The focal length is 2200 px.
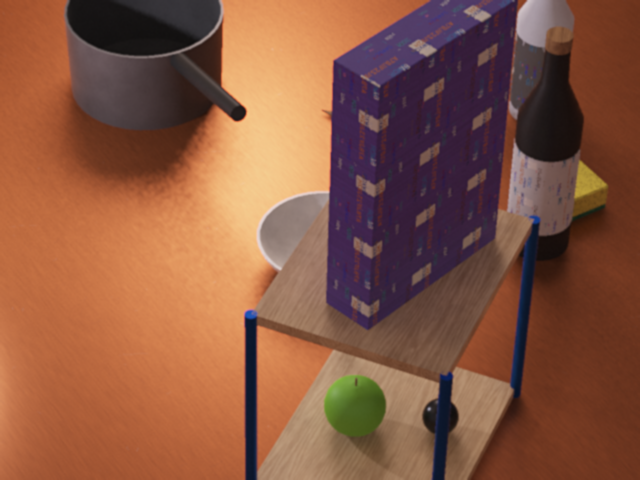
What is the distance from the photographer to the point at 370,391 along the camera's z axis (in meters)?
2.323

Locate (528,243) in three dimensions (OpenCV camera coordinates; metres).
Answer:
(0.216, 0.004, 2.273)

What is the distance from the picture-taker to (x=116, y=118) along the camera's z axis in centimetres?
275.9

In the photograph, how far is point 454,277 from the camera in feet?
7.180

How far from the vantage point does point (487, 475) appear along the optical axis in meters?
2.333

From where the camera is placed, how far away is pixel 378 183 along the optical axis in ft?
6.596

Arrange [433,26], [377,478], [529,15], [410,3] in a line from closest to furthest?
1. [433,26]
2. [377,478]
3. [529,15]
4. [410,3]

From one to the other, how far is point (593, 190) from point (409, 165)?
649 millimetres

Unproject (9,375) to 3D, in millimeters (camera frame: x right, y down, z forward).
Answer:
(-344, 150, 2432)

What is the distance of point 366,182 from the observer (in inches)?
79.27

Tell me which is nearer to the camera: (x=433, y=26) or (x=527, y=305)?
(x=433, y=26)

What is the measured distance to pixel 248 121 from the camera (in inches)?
109.52

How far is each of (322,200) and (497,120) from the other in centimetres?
53.0

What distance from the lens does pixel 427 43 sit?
78.04 inches

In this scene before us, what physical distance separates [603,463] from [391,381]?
0.817 feet

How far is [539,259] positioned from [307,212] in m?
0.281

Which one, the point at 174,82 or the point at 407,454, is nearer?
the point at 407,454

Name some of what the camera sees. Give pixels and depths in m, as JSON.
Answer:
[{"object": "pot", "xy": [147, 79], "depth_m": 2.710}, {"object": "bottle", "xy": [548, 149], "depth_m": 2.482}]
